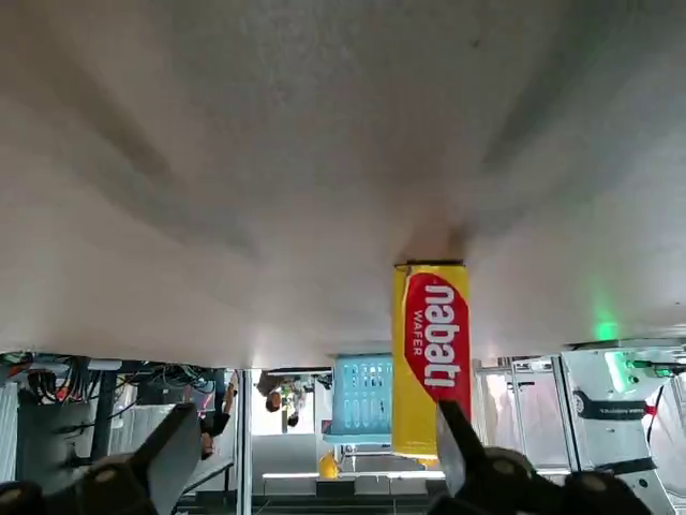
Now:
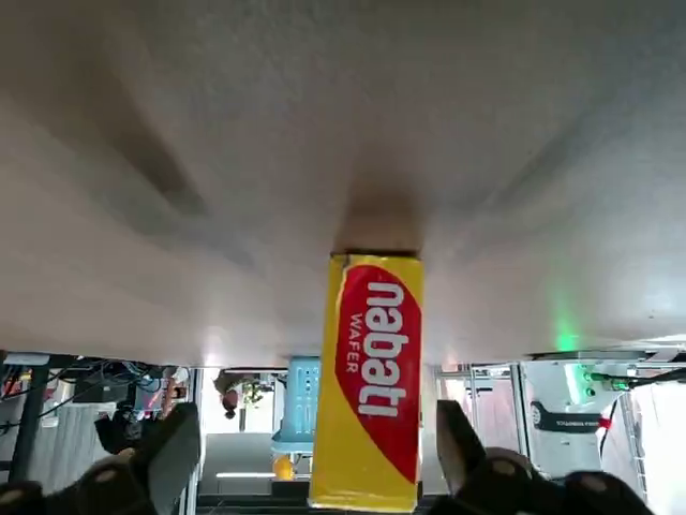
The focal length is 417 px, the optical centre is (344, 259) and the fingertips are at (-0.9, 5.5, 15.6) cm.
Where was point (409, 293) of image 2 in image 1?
[458, 292]
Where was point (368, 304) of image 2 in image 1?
[426, 302]
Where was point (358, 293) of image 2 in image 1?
[418, 294]
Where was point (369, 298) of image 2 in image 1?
[427, 298]
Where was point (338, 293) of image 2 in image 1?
[402, 295]
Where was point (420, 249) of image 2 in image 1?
[464, 257]
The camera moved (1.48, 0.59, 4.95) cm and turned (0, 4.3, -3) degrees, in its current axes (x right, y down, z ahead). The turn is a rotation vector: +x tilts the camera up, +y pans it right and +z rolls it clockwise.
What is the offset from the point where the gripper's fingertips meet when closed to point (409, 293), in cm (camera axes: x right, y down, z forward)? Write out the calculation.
Same point in image 1: (458, 292)
Lens distortion: small
With the camera's turn undone = (458, 292) rotated by (0, -4.3, 3) degrees = (423, 296)
Parallax in x = 423 − 409 = 14 px
Pixels from centre = 423 − 344 = 79 px
Depth = (focal length × move right − pixels from centre × move ahead) ÷ parallax = (417 × 1.48 − 79 × 4.95) ÷ 14 = (617.16 − 391.05) ÷ 14 = 226.11 ÷ 14 = 16.2 cm
Right of the camera = (x − centre x) × depth ÷ focal length = (409 − 344) × 16.2 ÷ 417 = 2.5 cm
Down from the camera = (y − centre y) × depth ÷ focal length = (293 − 259) × 16.2 ÷ 417 = 1.3 cm
Offset = (right, down, depth) − fingertips = (2.5, 1.3, 16.2) − (-0.9, 5.5, 15.6) = (3.4, -4.2, 0.6) cm
Between the fingers? no
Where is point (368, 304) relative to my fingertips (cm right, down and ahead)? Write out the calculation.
Same point in image 1: (426, 302)
Lens distortion: small
With the camera's turn undone = (426, 302) rotated by (0, -4.3, 3) degrees = (392, 305)
Parallax in x = 392 − 368 = 24 px
Pixels from centre = 392 − 344 = 48 px
Depth = (focal length × move right − pixels from centre × move ahead) ÷ parallax = (417 × 1.48 − 48 × 4.95) ÷ 24 = (617.16 − 237.6) ÷ 24 = 379.56 ÷ 24 = 15.8 cm
Right of the camera = (x − centre x) × depth ÷ focal length = (368 − 344) × 15.8 ÷ 417 = 0.9 cm
Down from the camera = (y − centre y) × depth ÷ focal length = (304 − 259) × 15.8 ÷ 417 = 1.7 cm
Offset = (right, down, depth) − fingertips = (0.9, 1.7, 15.8) − (-0.9, 5.5, 15.6) = (1.8, -3.8, 0.2) cm
Between the fingers? no
